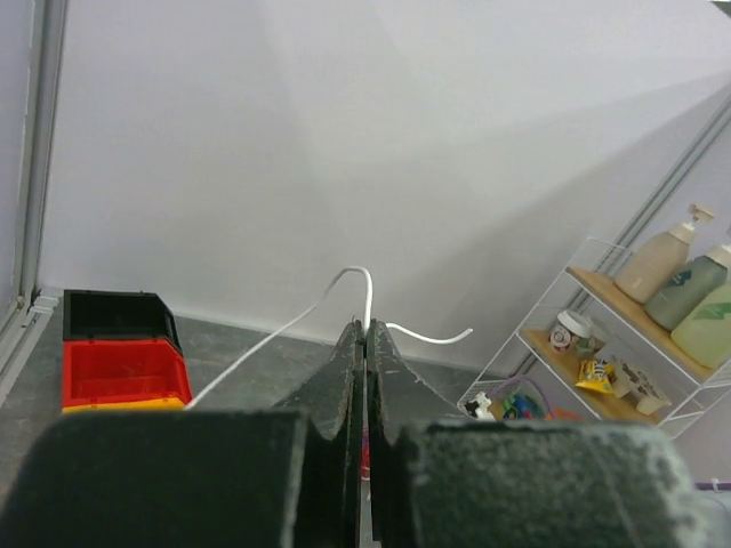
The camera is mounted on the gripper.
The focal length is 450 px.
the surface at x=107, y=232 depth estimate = 80.1 cm.
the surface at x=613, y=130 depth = 93.5 cm.
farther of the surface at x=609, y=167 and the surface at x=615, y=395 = The surface at x=609, y=167.
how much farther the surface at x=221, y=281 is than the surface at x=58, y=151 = 19.8 cm.
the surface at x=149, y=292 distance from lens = 80.2 cm.
